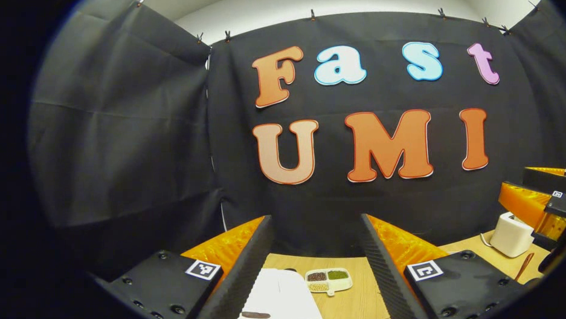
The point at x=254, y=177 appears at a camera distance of 42.6 inches.
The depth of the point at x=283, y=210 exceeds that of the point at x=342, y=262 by 10.4 inches.
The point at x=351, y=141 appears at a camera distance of 30.8 inches.
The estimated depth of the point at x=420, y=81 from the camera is 25.2 inches.
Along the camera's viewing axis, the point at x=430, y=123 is 24.8 inches out.
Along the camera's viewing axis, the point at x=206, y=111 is 43.9 inches out.
